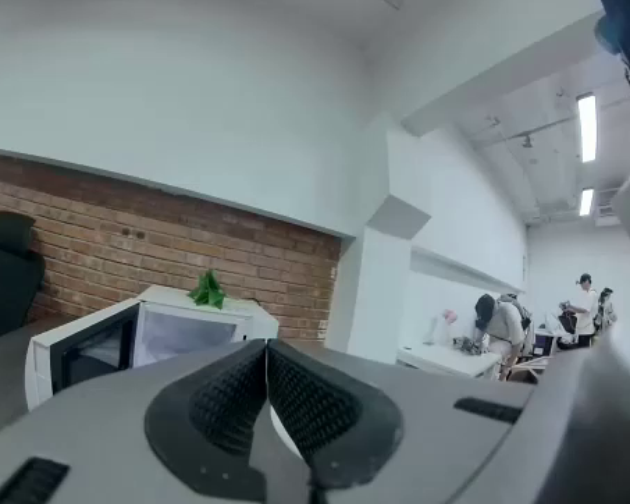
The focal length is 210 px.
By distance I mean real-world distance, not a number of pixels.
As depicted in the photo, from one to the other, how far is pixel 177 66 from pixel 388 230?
57.36 inches

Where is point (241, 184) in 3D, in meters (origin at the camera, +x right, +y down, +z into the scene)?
(-0.314, -0.297, 0.844)

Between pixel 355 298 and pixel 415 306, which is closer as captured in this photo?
pixel 355 298

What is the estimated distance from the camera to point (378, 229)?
1199mm

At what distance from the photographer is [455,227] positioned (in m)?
1.85

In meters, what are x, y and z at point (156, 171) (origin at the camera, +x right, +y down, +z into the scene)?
(-0.623, -0.324, 0.648)

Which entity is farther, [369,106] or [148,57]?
[369,106]

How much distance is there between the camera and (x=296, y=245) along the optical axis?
3.714ft

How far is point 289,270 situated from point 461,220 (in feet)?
5.99

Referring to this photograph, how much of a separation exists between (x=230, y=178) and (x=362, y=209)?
28.73 inches

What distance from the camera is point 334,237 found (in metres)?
1.27

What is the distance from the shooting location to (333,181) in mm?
1117

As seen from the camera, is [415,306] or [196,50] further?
[415,306]

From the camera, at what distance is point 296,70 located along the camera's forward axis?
104.7 cm

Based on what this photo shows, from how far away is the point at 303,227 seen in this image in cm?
116.0

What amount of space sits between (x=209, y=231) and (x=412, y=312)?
161.2 cm

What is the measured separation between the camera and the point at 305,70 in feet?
3.54
